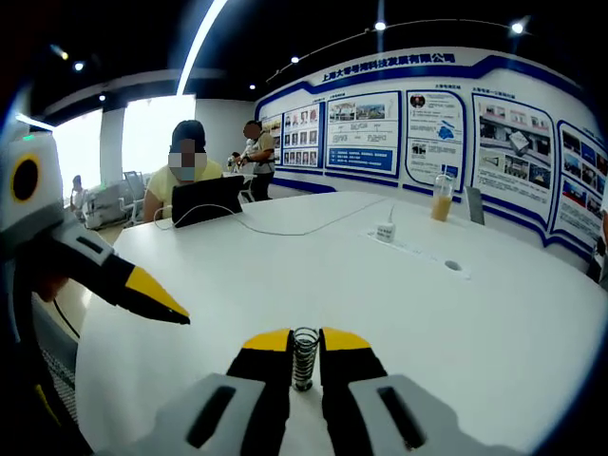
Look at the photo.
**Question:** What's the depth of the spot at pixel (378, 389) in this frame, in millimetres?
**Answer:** approximately 47 mm

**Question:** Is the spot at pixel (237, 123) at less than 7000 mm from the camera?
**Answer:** yes

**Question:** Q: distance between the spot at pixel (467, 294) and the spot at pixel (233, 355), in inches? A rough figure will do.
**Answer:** approximately 13 in

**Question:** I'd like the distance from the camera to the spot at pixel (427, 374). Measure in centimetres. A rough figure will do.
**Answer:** approximately 13 cm

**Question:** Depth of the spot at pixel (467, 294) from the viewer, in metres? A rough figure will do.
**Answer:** approximately 0.23 m

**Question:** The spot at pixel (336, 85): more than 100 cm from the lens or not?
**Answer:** yes

